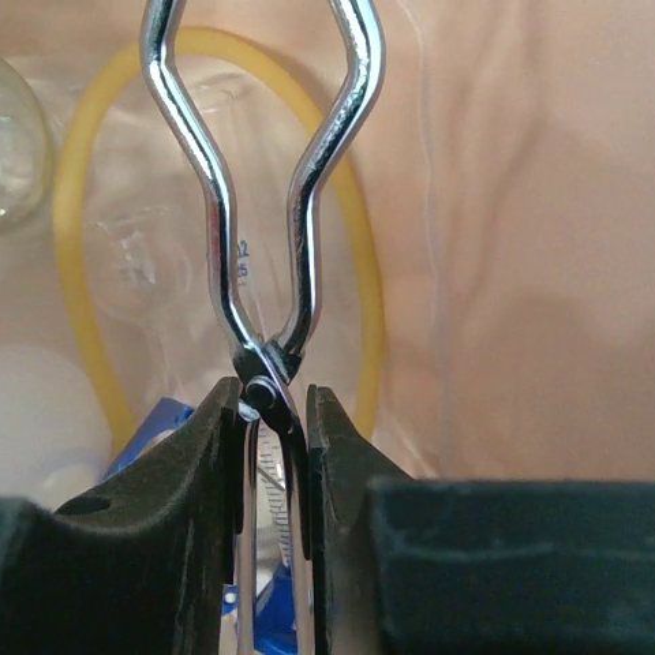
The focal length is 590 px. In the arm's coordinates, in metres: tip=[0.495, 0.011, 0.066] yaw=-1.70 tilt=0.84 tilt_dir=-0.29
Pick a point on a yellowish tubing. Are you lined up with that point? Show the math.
Yellowish tubing: at (66, 191)
Spot straight below the gripper: (281, 399)
Gap right in the picture ~ -0.059 m
Gap up in the picture ~ 0.057 m
Picture right, in the arm's axes = (cos(yaw), sin(yaw)) = (cos(-1.70), sin(-1.70)) = (-0.129, -0.992)
Picture up, in the arm's axes = (-sin(yaw), cos(yaw)) = (0.992, -0.129)
Move = gap right * picture right + gap up * picture up = -0.059 * (-0.129, -0.992) + 0.057 * (0.992, -0.129) = (0.064, 0.051) m
New position = tip + move = (0.495, 0.011) + (0.064, 0.051) = (0.559, 0.062) m
Distance to move = sqrt(0.064**2 + 0.051**2) = 0.082 m
Lined up (within 0.02 m)? 0.082 >= 0.02, so no
